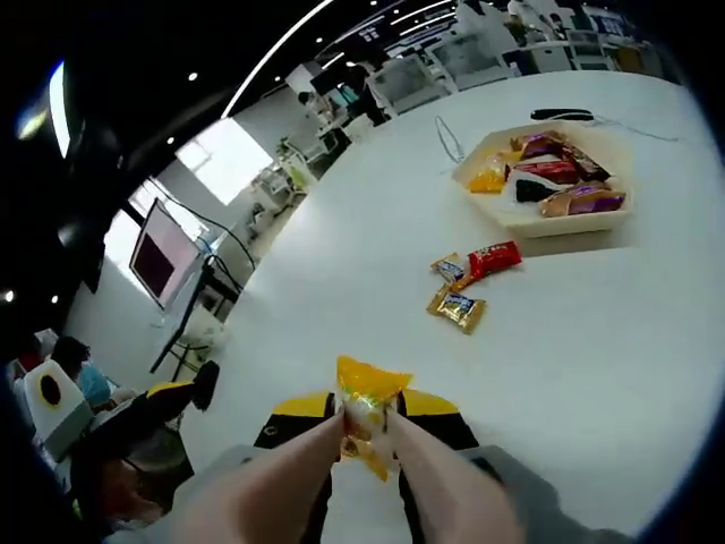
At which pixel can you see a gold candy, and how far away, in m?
(457, 307), 0.169 m

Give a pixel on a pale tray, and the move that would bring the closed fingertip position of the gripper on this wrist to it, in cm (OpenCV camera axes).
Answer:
(546, 224), offset (12.1, -9.6, 0.8)

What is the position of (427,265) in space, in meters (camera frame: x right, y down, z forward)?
(0.058, -0.014, 0.224)

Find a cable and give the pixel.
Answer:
[561, 112]

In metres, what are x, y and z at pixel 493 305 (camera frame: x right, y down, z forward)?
(0.094, 0.019, 0.159)

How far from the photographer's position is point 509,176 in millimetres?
201

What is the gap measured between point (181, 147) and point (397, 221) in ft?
17.93

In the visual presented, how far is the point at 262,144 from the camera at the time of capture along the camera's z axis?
450.3 cm

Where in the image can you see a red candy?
(488,261)

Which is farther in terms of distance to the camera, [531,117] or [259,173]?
[259,173]

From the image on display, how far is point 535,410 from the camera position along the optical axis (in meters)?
0.10

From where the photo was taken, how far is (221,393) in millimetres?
306

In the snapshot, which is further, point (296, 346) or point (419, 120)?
point (419, 120)

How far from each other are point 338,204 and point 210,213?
184.46 inches

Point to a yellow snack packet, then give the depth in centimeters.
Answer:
(365, 414), 10.5 centimeters

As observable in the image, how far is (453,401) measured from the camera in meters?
0.14

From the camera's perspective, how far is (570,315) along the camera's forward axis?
115 millimetres

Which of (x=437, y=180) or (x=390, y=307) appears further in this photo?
(x=437, y=180)

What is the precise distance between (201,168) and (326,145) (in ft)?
9.42

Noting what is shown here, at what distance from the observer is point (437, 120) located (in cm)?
49.1

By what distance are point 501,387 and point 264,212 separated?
4812mm

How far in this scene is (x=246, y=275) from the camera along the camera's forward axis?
2251 mm
